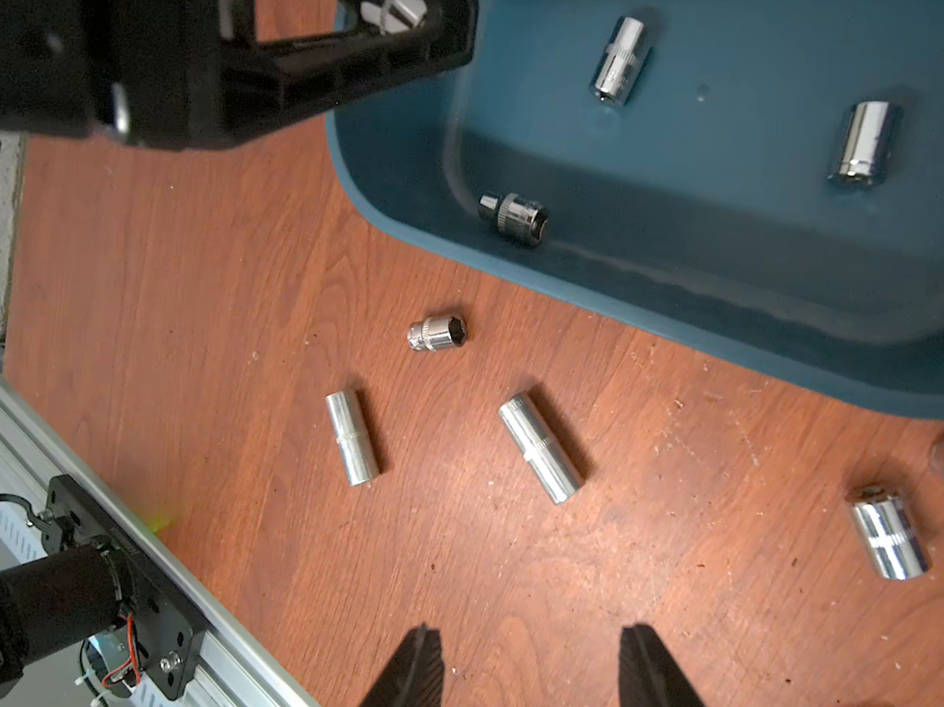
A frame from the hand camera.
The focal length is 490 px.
Compute the distance along the gripper's forward axis from the finger tips to the slim socket at 347,416.
A: 0.160 m B: 0.706 m C: 0.336 m
Answer: A
How far do the fingertips need to slide left or right to match up with the slim socket at 347,416?
A: right by 0.103 m B: left by 0.103 m
Answer: B
